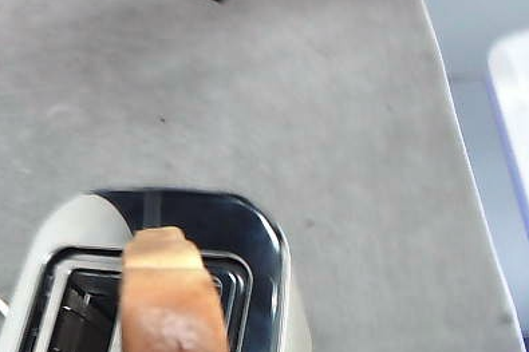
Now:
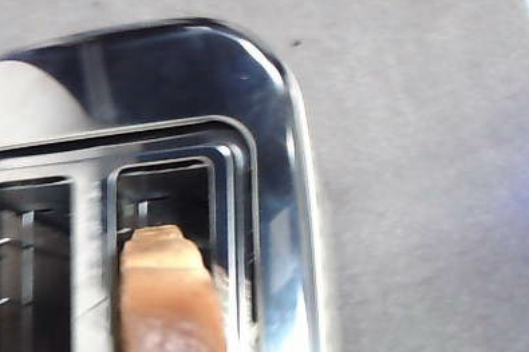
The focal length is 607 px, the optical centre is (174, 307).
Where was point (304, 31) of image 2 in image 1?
[317, 217]
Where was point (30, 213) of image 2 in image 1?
[88, 296]
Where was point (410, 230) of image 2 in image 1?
out of view
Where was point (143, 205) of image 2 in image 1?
hidden
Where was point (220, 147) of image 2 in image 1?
[230, 275]
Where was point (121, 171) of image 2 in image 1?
hidden
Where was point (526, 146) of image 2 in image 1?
[472, 332]
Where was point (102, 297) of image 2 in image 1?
out of view
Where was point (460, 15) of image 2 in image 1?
[434, 227]
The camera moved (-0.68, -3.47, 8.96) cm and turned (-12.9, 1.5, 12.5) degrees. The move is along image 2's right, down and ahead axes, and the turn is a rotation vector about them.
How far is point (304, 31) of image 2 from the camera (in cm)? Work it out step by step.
Same point in image 1: (317, 217)
Lens distortion: small
Corrected for the turn = (317, 217) rotated by (12.9, -1.5, -12.5) degrees = (270, 42)
Shift in x = 270 - 304 = -34 px
Pixels from centre = 270 - 174 = 96 px
Depth = (focal length · move right - pixels from centre · move ahead) / shift = (607 · (-0.68) - 96 · 8.96) / (-34) = (-412.76 - 860.16) / (-34) = -1272.92 / (-34) = 37.4 cm
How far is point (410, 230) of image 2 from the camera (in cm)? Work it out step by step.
Same point in image 1: out of view, so can't triangulate
Estimated depth ≈ 35.8 cm
